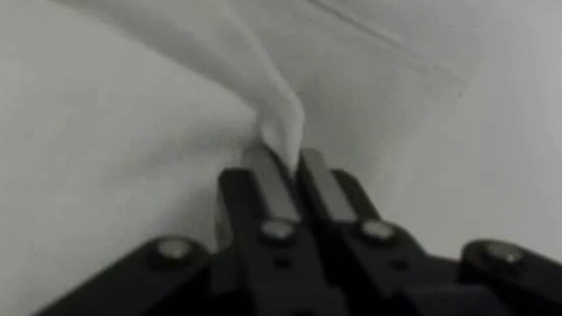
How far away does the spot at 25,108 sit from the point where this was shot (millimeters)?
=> Somewhere near 166 mm.
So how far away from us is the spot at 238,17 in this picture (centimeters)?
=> It's roughly 17.6 cm from the lens.
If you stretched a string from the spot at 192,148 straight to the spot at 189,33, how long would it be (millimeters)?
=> Close to 27 mm.
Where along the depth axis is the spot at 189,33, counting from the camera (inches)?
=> It's roughly 6.8 in from the lens.
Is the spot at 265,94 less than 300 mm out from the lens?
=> yes
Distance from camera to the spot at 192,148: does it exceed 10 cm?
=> yes
